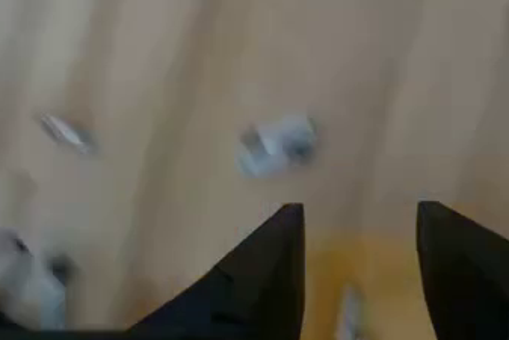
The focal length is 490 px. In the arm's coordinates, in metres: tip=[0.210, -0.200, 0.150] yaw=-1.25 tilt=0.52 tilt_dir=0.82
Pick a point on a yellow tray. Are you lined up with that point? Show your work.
Yellow tray: at (330, 272)
Going straight down, the gripper lands at: (409, 205)
Offset right in the picture ≈ -0.044 m
Offset up in the picture ≈ -0.037 m
Picture right, in the arm's axes = (cos(yaw), sin(yaw)) = (cos(-1.25), sin(-1.25)) = (0.315, -0.949)
Picture up, in the arm's axes = (-sin(yaw), cos(yaw)) = (0.949, 0.315)
Move = offset right · picture right + offset up · picture up = -0.044 · (0.315, -0.949) + (-0.037) · (0.949, 0.315) = (-0.049, 0.030) m
Target = tip + move = (0.210, -0.200) + (-0.049, 0.030) = (0.161, -0.170) m
Length of the move = √((-0.049)² + 0.030²) = 0.057 m
Lined up (within 0.02 m)? 0.057 ≥ 0.02, so no
